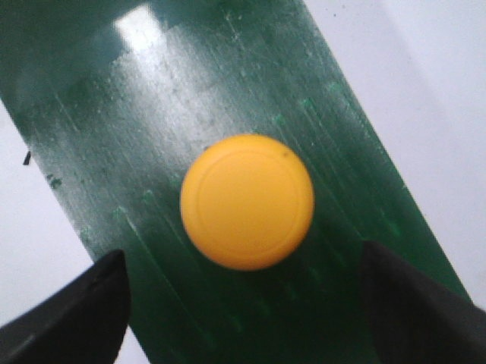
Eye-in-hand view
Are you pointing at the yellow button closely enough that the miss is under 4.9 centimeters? yes
